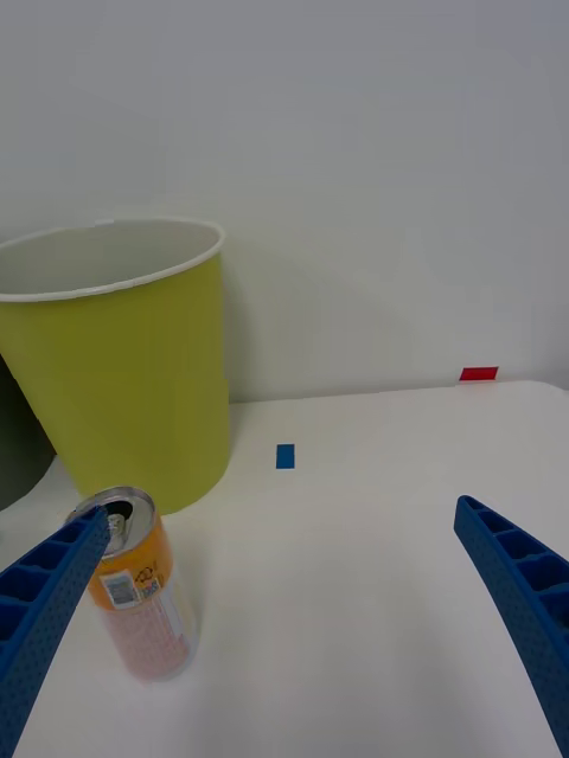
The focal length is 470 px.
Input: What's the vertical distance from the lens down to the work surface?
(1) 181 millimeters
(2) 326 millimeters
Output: 2
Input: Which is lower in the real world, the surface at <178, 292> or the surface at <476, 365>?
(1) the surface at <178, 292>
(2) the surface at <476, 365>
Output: 2
